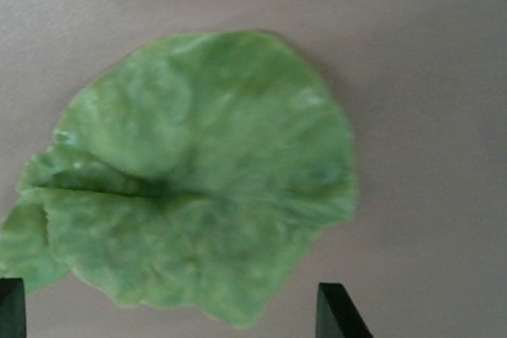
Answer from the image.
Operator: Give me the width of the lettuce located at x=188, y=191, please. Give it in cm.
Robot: About 11.4 cm
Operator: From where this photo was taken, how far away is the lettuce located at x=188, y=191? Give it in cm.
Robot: About 18.4 cm
